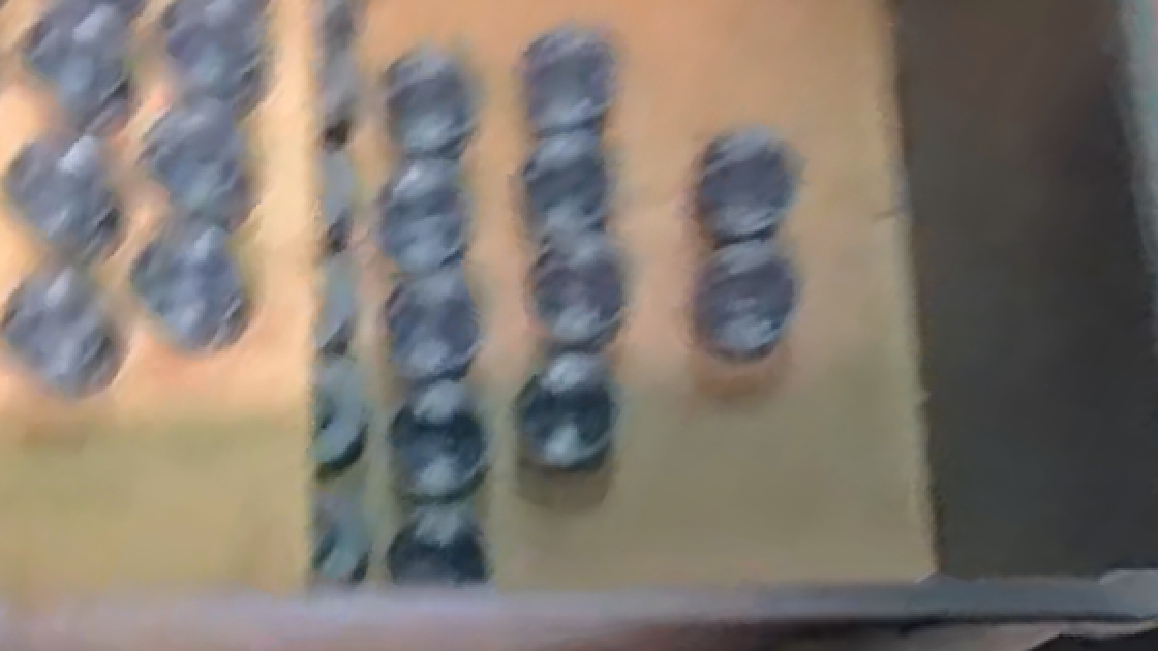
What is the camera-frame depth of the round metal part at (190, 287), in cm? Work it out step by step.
Edge pixels: (190, 220), (190, 355)
Actual size across the line of sight ≈ 11.3 cm
Size in pixels = 355 − 220 = 135 px
Focal length ≈ 1460 px
Distance from the camera = focal length × actual size ÷ size in pixels = 1460 × 11.3 ÷ 135 = 122.2 cm
